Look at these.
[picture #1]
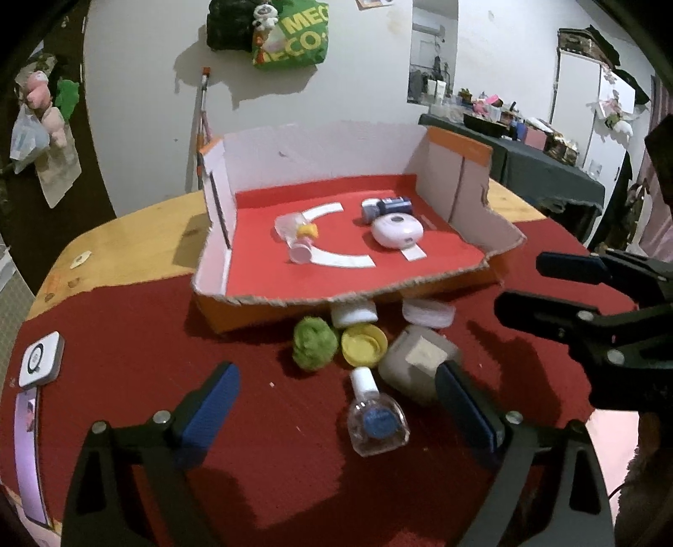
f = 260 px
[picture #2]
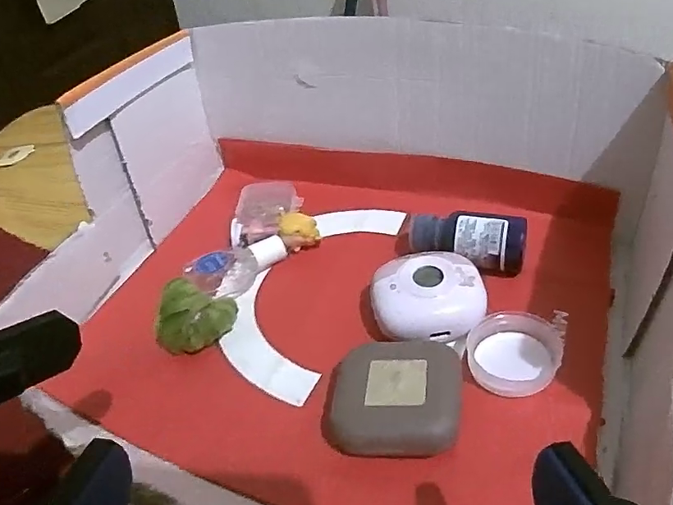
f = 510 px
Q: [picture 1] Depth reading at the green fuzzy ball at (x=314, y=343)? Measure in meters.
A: 0.148 metres
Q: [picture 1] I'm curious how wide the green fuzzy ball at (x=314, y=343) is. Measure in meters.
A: 0.030 metres
